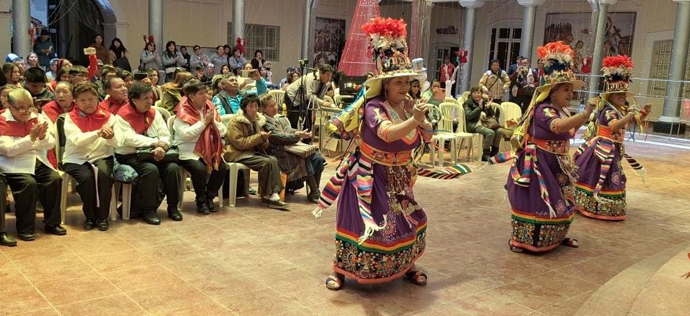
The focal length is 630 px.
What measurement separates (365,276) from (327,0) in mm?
16740

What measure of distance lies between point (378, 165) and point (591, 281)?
175cm

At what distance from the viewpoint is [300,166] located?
20.5 ft

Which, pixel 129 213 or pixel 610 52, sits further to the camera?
pixel 610 52

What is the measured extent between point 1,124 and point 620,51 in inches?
657

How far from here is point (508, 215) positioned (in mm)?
6194

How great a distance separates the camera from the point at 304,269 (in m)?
4.28

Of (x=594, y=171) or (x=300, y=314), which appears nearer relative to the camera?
(x=300, y=314)

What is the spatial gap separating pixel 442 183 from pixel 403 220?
383cm

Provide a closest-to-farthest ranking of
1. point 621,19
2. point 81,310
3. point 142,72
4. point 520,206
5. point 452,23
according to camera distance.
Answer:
point 81,310 < point 520,206 < point 142,72 < point 621,19 < point 452,23

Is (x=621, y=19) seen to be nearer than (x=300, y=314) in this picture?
No

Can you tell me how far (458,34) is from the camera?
21310mm

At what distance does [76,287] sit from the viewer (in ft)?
12.4

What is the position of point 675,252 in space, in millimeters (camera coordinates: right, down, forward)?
(2649, 755, 5030)

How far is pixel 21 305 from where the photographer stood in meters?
3.48

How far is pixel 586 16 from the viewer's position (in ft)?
58.6

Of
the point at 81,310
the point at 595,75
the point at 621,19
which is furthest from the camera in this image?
the point at 621,19

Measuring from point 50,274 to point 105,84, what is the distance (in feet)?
6.76

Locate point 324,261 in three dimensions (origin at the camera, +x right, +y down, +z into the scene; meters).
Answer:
(-0.15, 0.74, 4.46)

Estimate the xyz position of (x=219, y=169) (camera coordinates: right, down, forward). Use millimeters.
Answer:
(-1154, 102, 5805)

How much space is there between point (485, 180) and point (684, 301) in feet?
14.7

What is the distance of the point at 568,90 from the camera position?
15.8ft

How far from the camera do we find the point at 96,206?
5.02 meters
